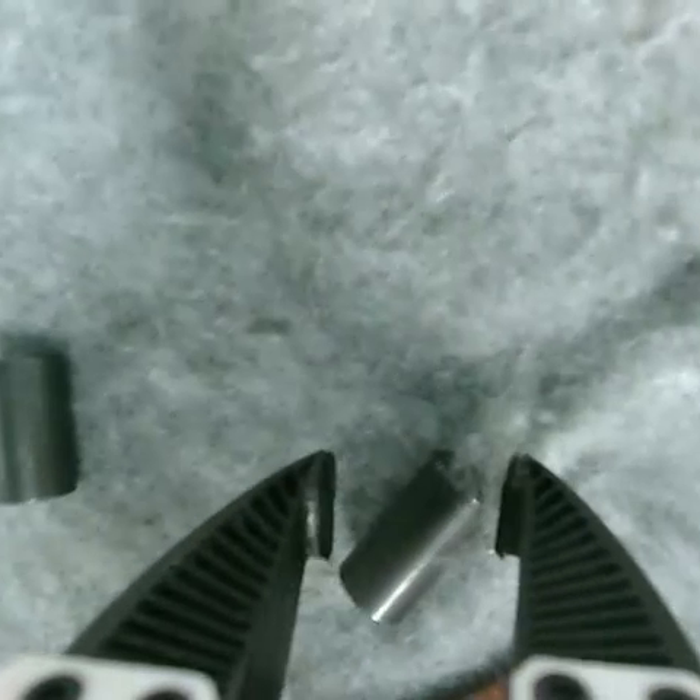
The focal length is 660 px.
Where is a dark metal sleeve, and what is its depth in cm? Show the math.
Location: (406, 557)
Endpoints: (358, 605), (451, 481)
Span in pixels = √((451 - 358)² + (605 - 481)²) = 155 px
Physical span ≈ 3.2 cm
Distance from the camera = focal length · physical span / span in pixels = 660 · 3.2 / 155 = 13.6 cm
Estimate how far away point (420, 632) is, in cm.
14.5
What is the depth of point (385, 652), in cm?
14.8
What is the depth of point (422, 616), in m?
0.145
